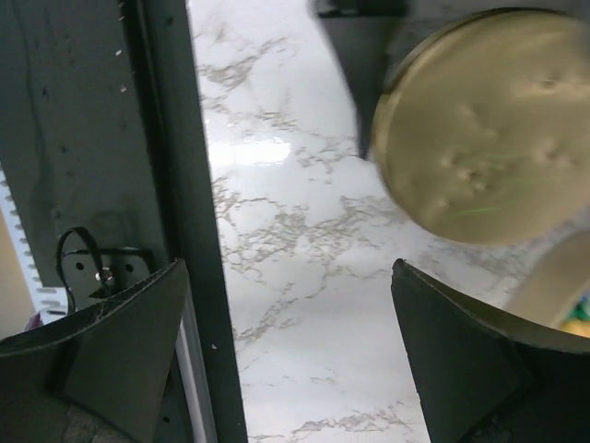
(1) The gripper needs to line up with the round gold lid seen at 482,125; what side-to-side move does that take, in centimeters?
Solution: Right: 6.7 centimeters.
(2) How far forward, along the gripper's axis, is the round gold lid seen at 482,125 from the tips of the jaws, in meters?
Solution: 0.024 meters.
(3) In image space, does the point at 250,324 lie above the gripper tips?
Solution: No.
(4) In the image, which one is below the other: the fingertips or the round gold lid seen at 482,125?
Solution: The fingertips.
